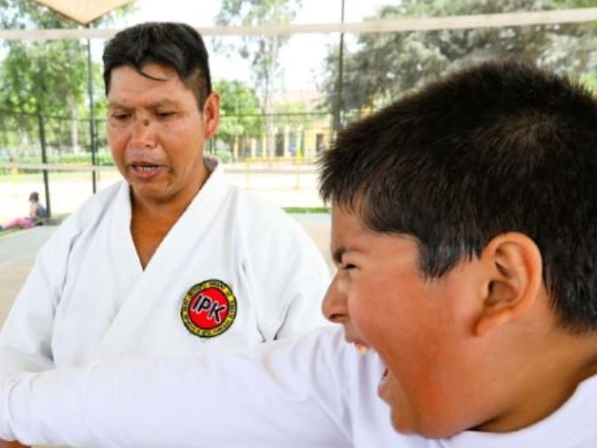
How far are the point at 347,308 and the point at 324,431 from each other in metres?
0.30

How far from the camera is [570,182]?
0.82 metres

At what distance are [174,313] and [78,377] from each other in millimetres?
482

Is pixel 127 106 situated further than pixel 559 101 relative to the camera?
Yes

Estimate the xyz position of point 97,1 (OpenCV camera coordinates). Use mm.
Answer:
(-3237, -3512, 11828)

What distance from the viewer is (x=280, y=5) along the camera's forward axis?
33403 millimetres

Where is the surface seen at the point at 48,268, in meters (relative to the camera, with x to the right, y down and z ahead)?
(-0.64, 0.11, 1.81)

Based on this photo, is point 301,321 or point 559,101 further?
point 301,321

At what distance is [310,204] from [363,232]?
54.4ft

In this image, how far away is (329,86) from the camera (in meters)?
26.5

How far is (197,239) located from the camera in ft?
5.77

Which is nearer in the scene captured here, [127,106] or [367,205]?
[367,205]

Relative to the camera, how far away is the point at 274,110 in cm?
2205

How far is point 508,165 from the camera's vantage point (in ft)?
2.67

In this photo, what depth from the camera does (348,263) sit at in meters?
0.89

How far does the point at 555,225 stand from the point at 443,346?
0.53 feet

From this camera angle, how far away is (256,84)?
34.0 meters

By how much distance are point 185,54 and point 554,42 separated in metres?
29.8

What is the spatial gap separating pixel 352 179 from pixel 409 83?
3026 cm

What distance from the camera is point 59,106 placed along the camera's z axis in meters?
21.9

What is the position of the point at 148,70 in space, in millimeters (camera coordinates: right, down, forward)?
(-374, -372, 1825)
